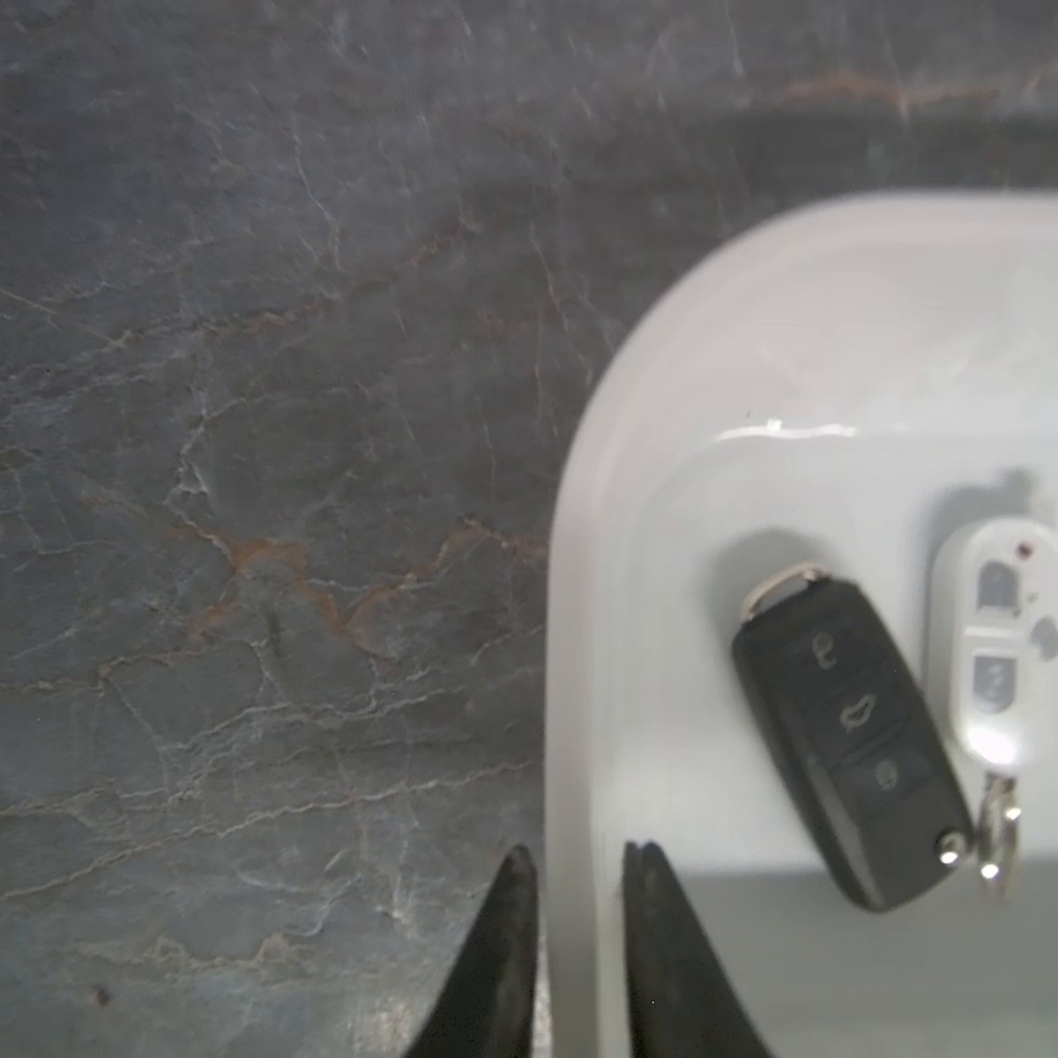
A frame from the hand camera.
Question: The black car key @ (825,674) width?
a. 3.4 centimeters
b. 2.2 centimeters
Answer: a

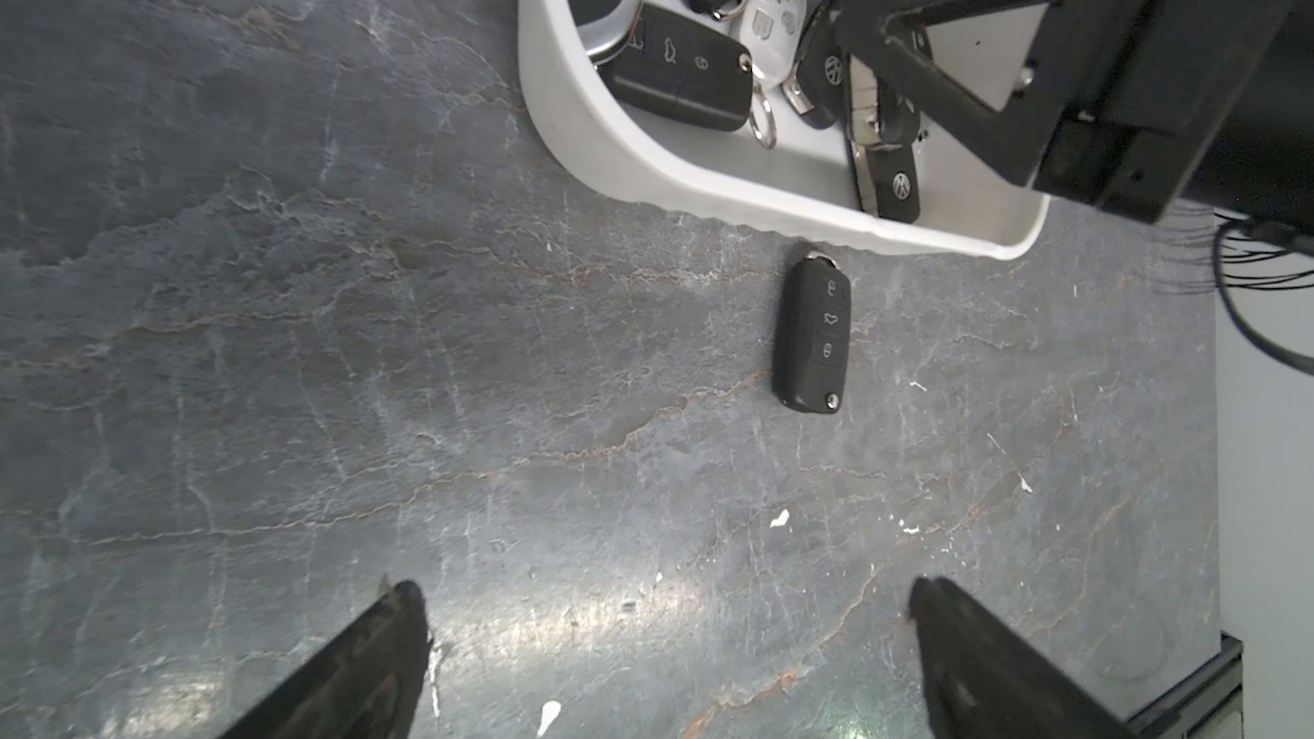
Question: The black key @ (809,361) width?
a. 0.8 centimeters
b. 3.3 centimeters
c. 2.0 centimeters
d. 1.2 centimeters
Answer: b

